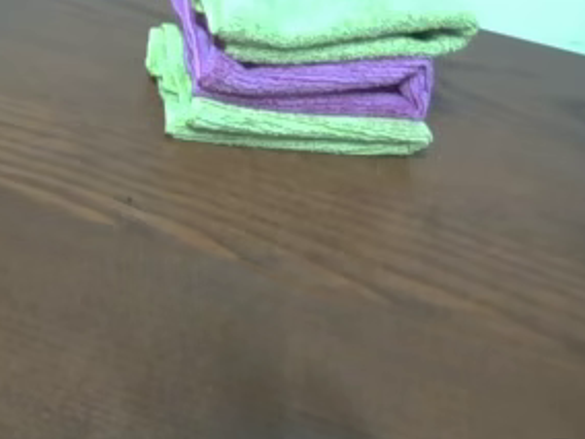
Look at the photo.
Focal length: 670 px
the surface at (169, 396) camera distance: 25.9 centimetres
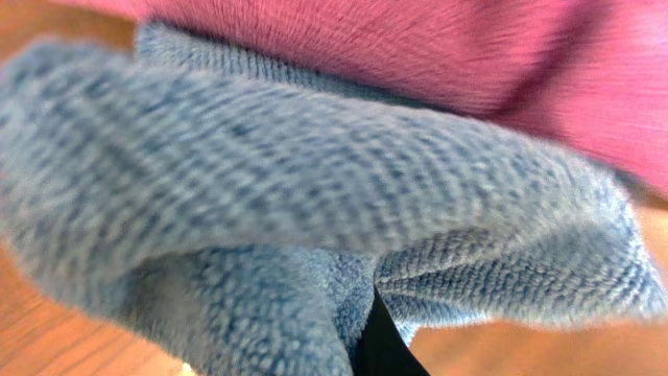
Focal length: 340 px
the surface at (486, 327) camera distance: 14.9 centimetres
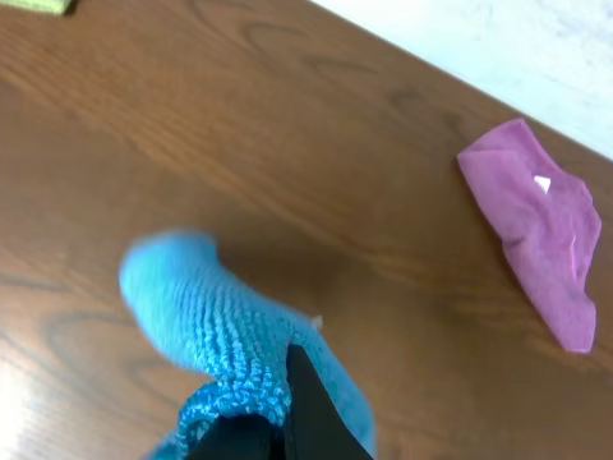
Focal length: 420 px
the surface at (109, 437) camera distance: 40.4 centimetres
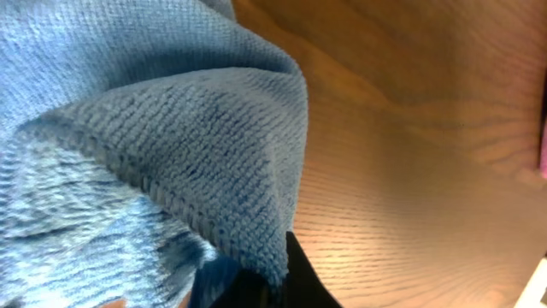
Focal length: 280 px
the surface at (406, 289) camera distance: 28.2 centimetres
